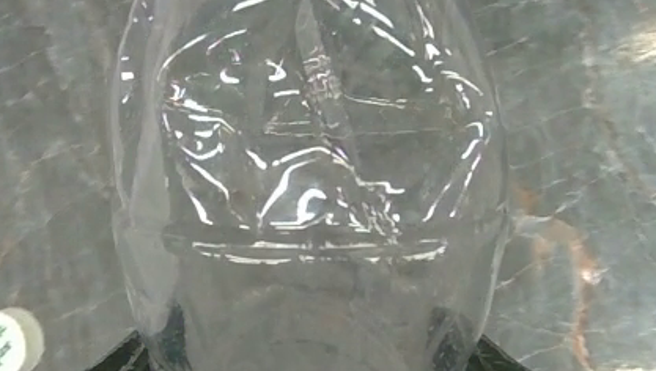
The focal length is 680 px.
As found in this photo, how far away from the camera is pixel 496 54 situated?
243mm

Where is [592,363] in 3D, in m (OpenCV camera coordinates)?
(0.090, 0.061, 0.229)

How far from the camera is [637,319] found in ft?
0.741

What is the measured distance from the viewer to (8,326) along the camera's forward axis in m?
0.285

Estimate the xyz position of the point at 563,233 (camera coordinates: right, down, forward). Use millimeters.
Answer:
(81, 17, 234)

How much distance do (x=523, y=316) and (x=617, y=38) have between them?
99mm

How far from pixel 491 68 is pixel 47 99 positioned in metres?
0.186

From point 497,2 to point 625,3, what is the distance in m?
0.041

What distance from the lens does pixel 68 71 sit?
29.3cm

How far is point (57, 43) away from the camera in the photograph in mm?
295

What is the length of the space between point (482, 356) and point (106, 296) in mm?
211

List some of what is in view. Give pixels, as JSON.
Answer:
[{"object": "unlabelled clear bottle", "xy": [310, 162]}]

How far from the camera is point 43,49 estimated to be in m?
0.297

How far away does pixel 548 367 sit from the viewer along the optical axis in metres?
0.233

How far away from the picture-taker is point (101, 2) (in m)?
0.289
